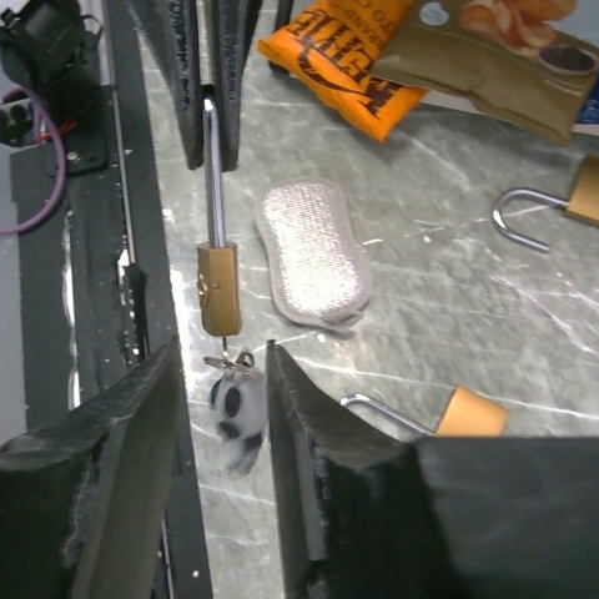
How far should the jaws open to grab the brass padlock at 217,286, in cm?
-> 1.3 centimetres
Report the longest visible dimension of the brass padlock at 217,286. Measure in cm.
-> 2.6 centimetres
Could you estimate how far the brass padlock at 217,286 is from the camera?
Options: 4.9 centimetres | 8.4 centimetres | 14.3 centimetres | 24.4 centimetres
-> 14.3 centimetres
